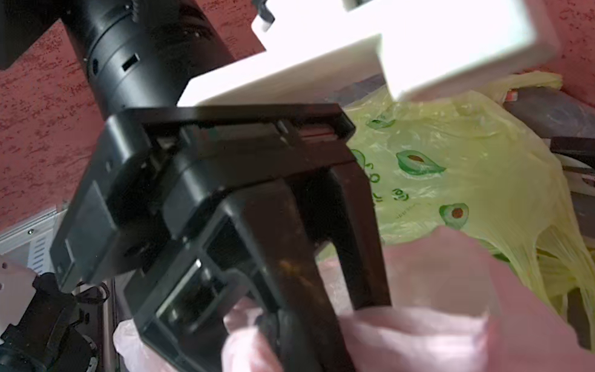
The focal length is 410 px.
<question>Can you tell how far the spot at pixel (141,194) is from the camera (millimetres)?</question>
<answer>104</answer>
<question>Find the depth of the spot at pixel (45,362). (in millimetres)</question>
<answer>433</answer>
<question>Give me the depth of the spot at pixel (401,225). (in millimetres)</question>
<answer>516</answer>
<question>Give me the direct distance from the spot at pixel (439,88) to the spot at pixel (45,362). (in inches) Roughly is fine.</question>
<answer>19</answer>
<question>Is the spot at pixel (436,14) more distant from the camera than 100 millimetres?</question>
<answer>No.</answer>
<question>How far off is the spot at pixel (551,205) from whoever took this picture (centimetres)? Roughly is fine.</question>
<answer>44</answer>
